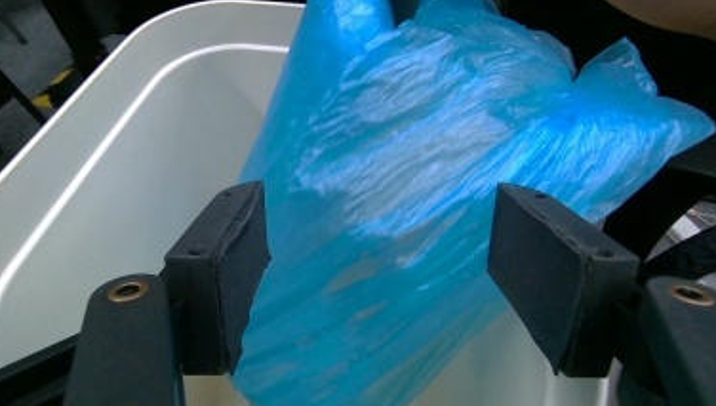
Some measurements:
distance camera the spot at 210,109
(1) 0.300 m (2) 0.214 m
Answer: (2)
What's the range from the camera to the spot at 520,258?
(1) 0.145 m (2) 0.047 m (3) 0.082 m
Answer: (3)
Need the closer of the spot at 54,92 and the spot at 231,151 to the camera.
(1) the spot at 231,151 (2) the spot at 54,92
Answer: (1)
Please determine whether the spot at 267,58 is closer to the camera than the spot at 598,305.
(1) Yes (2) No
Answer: (2)
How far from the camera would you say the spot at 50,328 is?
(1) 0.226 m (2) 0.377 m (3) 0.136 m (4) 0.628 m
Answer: (3)
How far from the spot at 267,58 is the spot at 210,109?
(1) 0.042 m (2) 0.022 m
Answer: (1)
